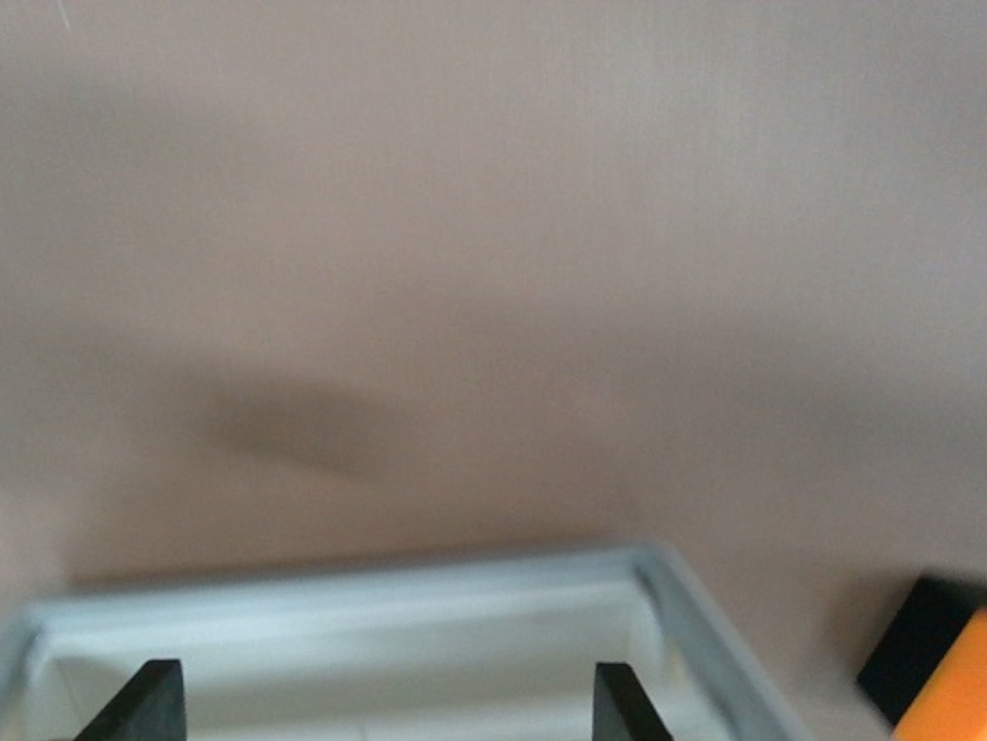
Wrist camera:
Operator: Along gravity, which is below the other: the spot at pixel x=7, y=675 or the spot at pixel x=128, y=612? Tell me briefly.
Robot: The spot at pixel x=128, y=612 is lower.
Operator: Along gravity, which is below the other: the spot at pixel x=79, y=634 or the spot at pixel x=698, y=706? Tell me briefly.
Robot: It's the spot at pixel x=79, y=634.
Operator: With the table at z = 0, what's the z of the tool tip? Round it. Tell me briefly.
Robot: The tips are 0.13 m up.
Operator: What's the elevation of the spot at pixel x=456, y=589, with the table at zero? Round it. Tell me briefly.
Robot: Its height is 0.02 m.
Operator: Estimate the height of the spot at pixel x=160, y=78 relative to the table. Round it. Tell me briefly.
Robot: It's 0.00 m up.
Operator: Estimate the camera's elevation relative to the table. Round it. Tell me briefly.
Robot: The camera is at 0.25 m.
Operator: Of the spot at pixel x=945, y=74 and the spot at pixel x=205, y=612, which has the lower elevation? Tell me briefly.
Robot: It's the spot at pixel x=945, y=74.
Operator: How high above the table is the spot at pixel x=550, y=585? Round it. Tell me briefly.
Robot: It's 0.02 m up.
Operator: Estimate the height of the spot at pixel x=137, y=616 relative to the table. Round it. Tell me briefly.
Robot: It's 0.02 m up.
